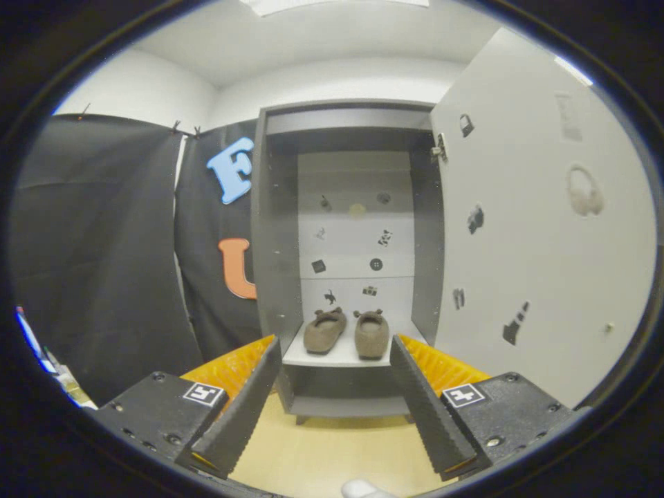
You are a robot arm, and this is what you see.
How far off is the spot at pixel (159, 261) from whoever took this picture, in cm? Answer in JSON.
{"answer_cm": 81}
Please report the distance between the lens and the shoe cabinet at (279, 228). Use cm. Answer in JSON.
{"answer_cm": 51}
Which is nearest the camera out of the spot at pixel (359, 353) and the spot at pixel (318, 312)? Answer in JSON.
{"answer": "spot at pixel (359, 353)"}
Depth-wise, how much farther is the spot at pixel (313, 193) than the spot at pixel (270, 250), in cm? Answer in JSON.
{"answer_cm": 20}
For this image, is the spot at pixel (454, 104) less than 20 cm away from the camera? Answer in JSON.
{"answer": false}
For this image, determine the depth of the spot at pixel (305, 348). Use cm. Answer in JSON.
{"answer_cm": 48}
Judging from the image, how far is the shoe cabinet at (279, 228) from the spot at pixel (318, 312), in cm? Answer in JSON.
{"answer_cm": 32}
what's the real distance the spot at pixel (159, 261) to the spot at pixel (305, 348)
Use cm. Answer in JSON.
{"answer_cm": 84}
